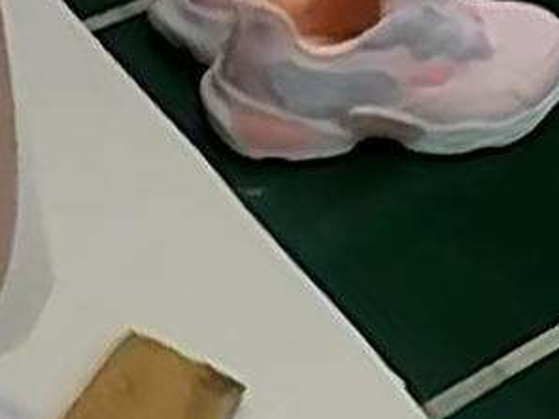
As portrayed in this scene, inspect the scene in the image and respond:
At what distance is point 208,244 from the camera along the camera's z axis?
0.59 m

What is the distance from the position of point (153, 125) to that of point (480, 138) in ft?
0.83

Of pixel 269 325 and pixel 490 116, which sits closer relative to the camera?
pixel 269 325

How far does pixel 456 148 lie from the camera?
0.80 meters

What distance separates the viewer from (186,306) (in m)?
0.58

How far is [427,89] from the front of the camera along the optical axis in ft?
2.56

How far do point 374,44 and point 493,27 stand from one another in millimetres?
85

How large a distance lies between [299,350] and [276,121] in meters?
0.22

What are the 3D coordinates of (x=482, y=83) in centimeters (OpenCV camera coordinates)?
(11.1, -6.9, 78.6)

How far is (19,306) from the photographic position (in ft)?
1.10

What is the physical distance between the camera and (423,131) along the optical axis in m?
0.78

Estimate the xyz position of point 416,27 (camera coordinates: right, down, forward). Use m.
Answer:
(0.070, -0.095, 0.738)

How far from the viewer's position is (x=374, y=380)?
0.54 m

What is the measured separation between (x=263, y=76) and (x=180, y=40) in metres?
0.09

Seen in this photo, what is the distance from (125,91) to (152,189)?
48mm

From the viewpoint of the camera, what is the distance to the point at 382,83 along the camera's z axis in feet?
2.42

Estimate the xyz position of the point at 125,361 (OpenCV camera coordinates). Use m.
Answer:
(-0.058, 0.057, 0.511)

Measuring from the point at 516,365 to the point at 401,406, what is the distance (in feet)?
0.57

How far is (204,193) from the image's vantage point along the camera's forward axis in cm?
59.4
